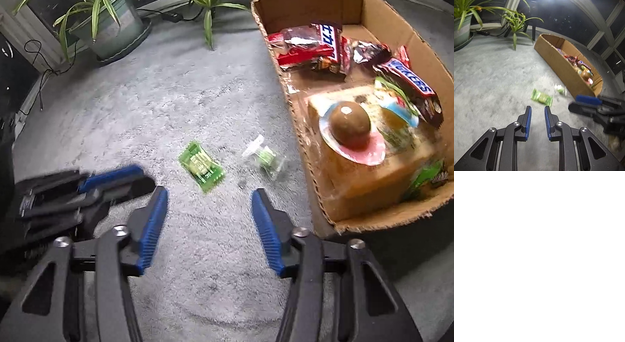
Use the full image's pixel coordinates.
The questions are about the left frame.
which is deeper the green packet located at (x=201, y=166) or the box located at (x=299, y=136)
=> the green packet
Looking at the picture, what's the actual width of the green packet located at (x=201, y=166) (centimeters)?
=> roughly 2.4 cm
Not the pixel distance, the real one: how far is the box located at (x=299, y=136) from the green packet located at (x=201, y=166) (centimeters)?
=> roughly 10.2 cm
